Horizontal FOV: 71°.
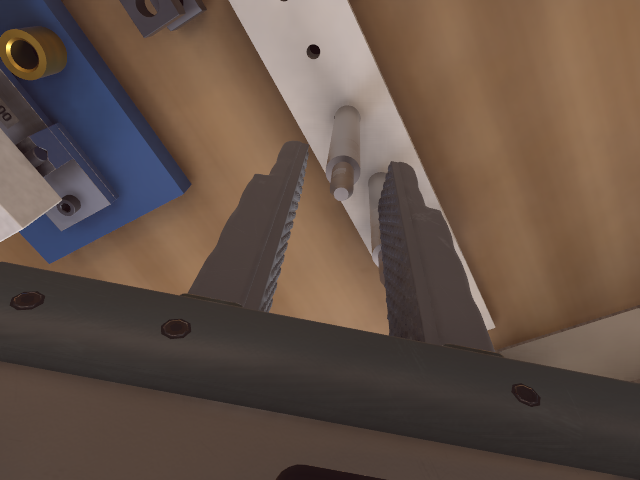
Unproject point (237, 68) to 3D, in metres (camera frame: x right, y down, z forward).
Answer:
(-0.055, -0.115, 0.300)

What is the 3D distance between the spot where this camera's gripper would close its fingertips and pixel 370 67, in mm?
101

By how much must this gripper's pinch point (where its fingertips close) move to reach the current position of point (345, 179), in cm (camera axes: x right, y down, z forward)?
(-0.1, 0.4, -2.0)

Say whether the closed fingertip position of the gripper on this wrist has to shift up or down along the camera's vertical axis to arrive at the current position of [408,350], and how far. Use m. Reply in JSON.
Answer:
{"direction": "down", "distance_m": 0.048}

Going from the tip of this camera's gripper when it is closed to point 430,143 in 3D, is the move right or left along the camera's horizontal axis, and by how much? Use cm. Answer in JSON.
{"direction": "right", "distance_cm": 6.6}

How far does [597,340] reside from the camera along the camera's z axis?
1.268ft

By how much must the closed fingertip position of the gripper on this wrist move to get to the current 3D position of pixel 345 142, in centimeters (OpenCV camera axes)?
(0.1, -1.8, 1.2)

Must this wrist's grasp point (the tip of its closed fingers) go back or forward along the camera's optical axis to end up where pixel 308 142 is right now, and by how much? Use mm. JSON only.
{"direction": "forward", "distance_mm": 91}

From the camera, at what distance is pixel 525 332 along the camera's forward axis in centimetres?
39.2

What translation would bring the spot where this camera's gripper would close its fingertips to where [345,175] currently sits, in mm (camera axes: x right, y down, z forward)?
(-1, 2, -17)

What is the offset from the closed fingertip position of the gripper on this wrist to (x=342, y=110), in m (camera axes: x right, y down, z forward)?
(0.003, -0.050, 0.069)

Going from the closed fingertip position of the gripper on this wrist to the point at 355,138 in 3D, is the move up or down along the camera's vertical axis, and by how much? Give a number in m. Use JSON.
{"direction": "up", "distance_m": 0.023}

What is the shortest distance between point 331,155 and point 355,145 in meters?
0.019

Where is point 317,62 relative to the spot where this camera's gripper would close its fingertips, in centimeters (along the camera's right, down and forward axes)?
(-1.3, -7.8, 6.6)

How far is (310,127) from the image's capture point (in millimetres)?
292

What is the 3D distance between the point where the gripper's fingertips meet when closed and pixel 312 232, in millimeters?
155

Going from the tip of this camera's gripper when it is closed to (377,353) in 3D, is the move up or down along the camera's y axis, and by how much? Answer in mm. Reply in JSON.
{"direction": "down", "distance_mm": 48}

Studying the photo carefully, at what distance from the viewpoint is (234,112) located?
0.315 meters

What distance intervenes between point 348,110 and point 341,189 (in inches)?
4.24
